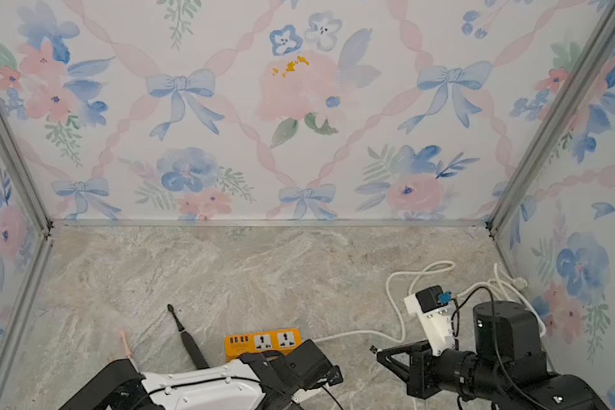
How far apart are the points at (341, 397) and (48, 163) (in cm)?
85.1
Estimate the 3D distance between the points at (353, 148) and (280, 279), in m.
0.347
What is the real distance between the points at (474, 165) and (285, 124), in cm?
47.1
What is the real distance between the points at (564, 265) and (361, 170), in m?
0.483
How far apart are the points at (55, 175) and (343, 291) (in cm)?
74.8
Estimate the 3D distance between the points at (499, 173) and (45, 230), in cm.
115.9
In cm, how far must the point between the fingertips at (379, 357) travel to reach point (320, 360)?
10.3
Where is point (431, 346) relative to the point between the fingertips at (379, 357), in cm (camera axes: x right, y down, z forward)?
4.4, -3.0, -9.1
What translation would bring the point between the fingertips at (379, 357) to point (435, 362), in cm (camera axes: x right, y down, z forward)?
4.9, -0.9, -9.4
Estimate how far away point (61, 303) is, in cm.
107.6
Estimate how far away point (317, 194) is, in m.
1.204
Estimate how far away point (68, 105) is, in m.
1.011
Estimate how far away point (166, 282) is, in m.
1.115
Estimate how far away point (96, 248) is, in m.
1.181
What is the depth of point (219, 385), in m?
0.582
